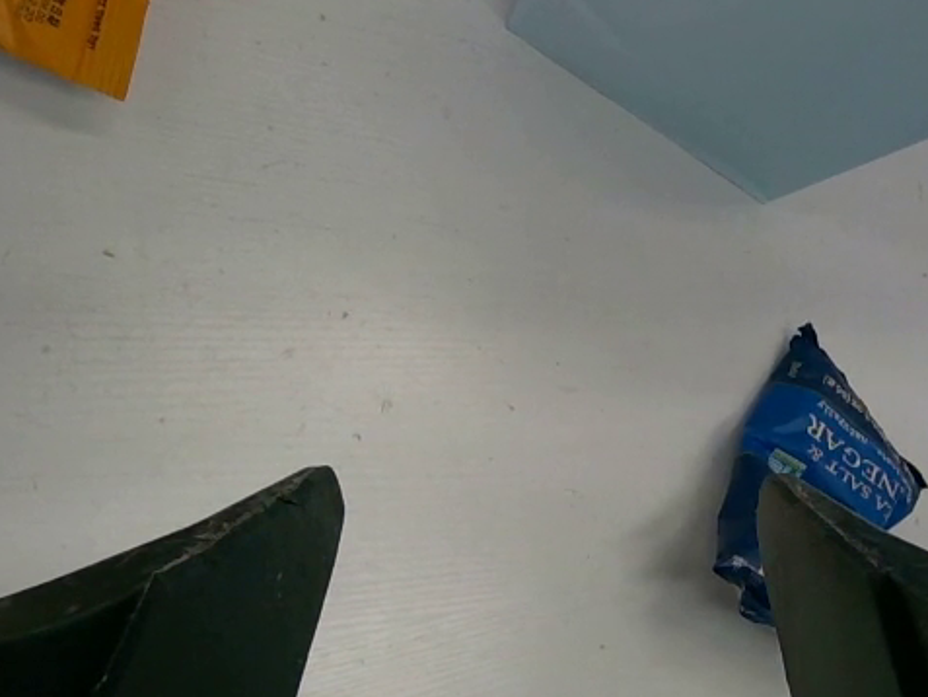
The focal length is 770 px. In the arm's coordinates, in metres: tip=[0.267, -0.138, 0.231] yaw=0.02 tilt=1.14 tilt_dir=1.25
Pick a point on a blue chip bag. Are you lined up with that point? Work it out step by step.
Blue chip bag: at (810, 429)
Where the gripper would land if lowered vertically: (264, 500)
Gap right in the image: about 0.299 m
Gap up in the image: about 0.046 m
Image right, in the arm's axes = (cos(yaw), sin(yaw)) = (cos(0.02), sin(0.02)) = (1.000, 0.020)
Image up, in the arm's axes = (-sin(yaw), cos(yaw)) = (-0.020, 1.000)
Move = gap right * image right + gap up * image up = 0.299 * (1.000, 0.020) + 0.046 * (-0.020, 1.000) = (0.298, 0.052) m
New position = tip + move = (0.267, -0.138) + (0.298, 0.052) = (0.565, -0.086) m
Distance to move = sqrt(0.298^2 + 0.052^2) = 0.303 m
Lined up (within 0.02 m)? 0.303 >= 0.02, so no
